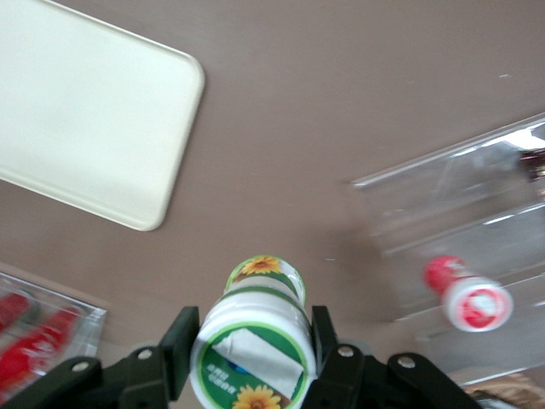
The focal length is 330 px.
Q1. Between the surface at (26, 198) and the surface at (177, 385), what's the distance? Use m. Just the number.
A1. 0.537

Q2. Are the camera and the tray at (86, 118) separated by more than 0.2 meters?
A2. Yes.

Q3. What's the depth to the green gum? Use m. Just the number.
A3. 0.132

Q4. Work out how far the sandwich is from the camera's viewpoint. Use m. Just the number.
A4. No sandwich in this image.

